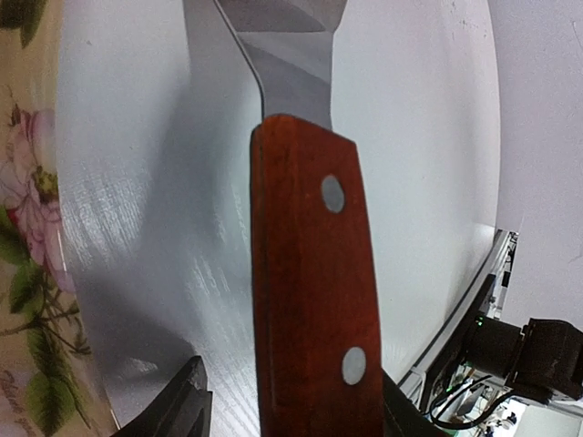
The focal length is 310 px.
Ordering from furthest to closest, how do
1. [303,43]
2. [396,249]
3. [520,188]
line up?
1. [520,188]
2. [396,249]
3. [303,43]

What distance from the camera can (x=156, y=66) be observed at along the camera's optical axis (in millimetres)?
69

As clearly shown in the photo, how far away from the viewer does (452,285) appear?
0.869 ft

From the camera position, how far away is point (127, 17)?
0.198 feet

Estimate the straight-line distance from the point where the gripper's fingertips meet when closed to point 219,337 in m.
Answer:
0.024

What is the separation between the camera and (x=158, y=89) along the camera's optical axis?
0.234 feet

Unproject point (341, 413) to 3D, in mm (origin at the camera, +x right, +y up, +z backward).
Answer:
(11, -37, -49)

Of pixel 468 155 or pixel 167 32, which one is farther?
pixel 468 155

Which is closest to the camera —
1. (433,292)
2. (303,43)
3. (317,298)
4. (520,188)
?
(317,298)

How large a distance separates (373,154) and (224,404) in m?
0.125

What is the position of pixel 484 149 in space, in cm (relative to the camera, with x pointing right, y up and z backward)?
(20.7, 6.5, -27.0)

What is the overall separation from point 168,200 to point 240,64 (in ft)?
0.149

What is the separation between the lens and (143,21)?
0.209 feet

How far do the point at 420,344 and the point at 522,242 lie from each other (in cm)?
28.2

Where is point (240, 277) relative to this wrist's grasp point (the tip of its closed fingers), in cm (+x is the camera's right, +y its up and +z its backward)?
(-1.4, 3.1, -0.6)

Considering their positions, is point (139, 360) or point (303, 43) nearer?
point (139, 360)

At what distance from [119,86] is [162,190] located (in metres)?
0.029

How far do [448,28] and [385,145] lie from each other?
0.134m

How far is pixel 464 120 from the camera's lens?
0.711ft

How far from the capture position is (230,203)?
92 mm

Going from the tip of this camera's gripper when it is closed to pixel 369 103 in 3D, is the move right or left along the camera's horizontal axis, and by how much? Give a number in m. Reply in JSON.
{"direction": "right", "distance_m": 0.038}

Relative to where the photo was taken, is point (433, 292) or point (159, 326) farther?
point (433, 292)

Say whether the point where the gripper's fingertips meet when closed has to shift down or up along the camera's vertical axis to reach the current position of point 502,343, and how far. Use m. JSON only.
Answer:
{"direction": "down", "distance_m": 0.086}

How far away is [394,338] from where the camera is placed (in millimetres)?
196

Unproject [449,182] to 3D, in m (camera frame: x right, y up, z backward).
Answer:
(0.124, 0.023, -0.210)

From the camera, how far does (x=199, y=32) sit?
75 mm
